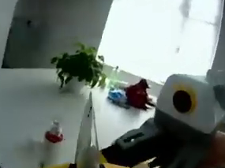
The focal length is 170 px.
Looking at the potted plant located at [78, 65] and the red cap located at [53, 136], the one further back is the potted plant.
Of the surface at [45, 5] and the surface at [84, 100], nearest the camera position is the surface at [84, 100].
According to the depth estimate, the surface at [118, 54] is 2.69 metres from the camera.
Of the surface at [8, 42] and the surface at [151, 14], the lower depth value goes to the surface at [151, 14].
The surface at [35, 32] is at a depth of 3.10 metres.
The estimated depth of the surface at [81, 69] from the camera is 1.09 metres.
